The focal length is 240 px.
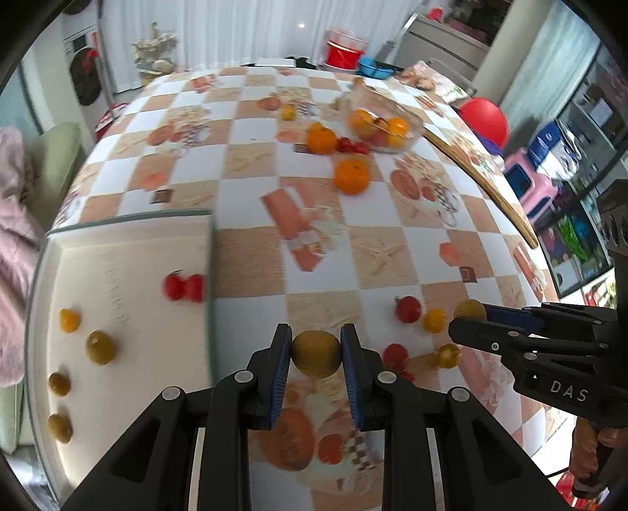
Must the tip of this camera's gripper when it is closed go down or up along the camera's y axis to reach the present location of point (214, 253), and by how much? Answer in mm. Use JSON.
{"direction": "up", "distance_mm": 48}

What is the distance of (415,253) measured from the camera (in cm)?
23.6

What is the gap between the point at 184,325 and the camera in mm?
165

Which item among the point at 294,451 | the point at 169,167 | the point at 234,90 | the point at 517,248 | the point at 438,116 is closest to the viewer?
the point at 294,451

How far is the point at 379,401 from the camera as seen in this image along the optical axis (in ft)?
0.234

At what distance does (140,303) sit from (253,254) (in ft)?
0.361

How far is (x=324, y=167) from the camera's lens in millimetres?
267

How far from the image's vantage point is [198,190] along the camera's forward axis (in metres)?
0.225

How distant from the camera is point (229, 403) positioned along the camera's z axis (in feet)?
0.207

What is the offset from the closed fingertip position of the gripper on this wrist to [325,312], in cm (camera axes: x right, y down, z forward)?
(0.8, 0.1, 6.3)

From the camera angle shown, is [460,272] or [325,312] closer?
[325,312]

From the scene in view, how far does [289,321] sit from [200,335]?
0.233ft

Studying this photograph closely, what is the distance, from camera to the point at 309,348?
0.353ft

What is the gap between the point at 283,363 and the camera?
0.094 meters

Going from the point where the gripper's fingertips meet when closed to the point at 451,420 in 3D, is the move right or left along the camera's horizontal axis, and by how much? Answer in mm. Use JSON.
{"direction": "right", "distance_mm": 43}

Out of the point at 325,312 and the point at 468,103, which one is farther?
the point at 468,103

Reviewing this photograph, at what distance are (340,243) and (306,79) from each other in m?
0.397

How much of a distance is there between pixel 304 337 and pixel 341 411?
0.306ft

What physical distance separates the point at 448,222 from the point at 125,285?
0.355 meters

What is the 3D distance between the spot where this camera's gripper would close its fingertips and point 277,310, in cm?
6.5

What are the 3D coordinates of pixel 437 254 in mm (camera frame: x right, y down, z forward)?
(132, -15, 241)

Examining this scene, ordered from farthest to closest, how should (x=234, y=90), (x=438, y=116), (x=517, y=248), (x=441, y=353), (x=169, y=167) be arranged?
1. (x=438, y=116)
2. (x=234, y=90)
3. (x=517, y=248)
4. (x=169, y=167)
5. (x=441, y=353)

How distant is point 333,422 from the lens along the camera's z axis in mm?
156

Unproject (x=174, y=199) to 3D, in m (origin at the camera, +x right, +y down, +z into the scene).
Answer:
(-0.149, -0.073, 0.216)

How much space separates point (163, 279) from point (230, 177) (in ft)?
0.425

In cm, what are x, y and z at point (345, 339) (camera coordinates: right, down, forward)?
(1.3, 3.2, 10.6)
